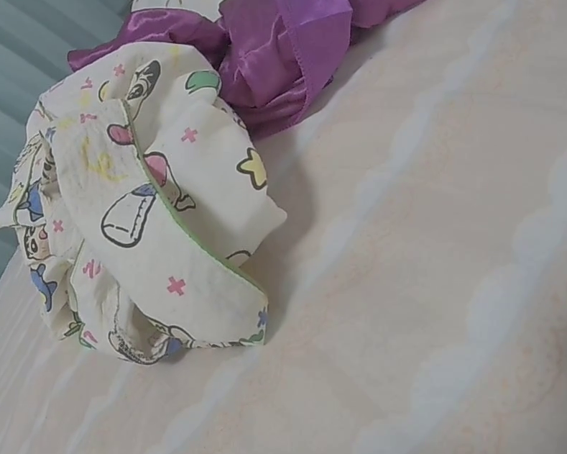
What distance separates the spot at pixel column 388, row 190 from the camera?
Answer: Roughly 171 mm.
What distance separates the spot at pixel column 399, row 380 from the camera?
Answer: Roughly 113 mm.
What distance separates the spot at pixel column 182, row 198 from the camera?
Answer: Roughly 160 mm.
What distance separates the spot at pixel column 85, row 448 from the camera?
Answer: Roughly 179 mm.
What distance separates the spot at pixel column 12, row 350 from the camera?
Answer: Roughly 413 mm.
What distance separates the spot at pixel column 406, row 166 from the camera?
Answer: Roughly 174 mm.
